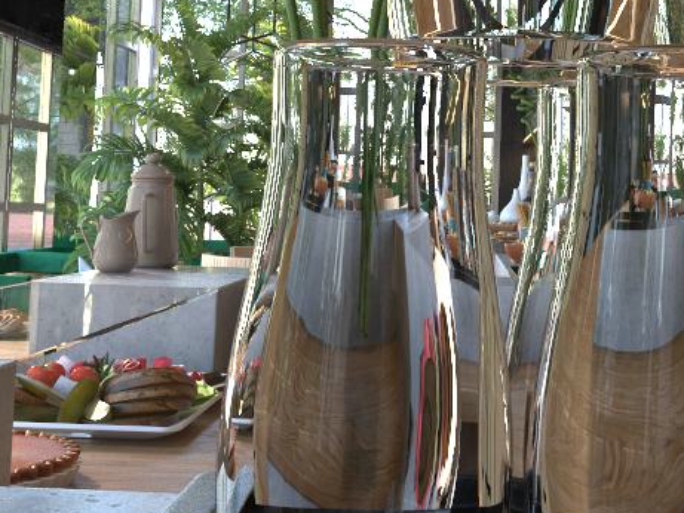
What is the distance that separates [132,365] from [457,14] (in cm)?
148

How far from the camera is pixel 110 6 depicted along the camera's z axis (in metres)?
13.7

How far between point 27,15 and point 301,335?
10.8 metres

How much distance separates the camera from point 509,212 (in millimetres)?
6258

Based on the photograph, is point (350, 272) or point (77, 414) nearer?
point (350, 272)

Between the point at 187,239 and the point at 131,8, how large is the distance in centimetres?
494

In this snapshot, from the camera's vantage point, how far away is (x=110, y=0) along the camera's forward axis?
539 inches

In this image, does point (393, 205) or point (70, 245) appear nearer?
point (393, 205)

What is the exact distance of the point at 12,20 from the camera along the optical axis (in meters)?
10.4

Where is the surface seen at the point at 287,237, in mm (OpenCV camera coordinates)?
(-18, -7, 450)

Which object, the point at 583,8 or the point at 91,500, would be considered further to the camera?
the point at 91,500

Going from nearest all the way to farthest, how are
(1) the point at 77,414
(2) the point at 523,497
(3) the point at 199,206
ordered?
(2) the point at 523,497 → (1) the point at 77,414 → (3) the point at 199,206

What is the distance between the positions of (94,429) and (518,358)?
3.78 ft

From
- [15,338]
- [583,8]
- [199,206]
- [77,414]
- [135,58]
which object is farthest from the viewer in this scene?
[135,58]

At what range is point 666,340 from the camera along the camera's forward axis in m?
0.42

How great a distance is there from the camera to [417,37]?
449 millimetres

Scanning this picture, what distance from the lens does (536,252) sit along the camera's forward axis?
1.81 feet

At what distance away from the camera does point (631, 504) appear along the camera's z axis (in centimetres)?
42

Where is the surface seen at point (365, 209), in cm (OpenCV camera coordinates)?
(1, -2, 44)

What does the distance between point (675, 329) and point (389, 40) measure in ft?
0.44

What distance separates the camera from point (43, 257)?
10.7 m

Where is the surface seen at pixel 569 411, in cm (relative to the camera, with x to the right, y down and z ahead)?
(7, 5, 43)

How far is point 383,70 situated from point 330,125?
0.03 meters
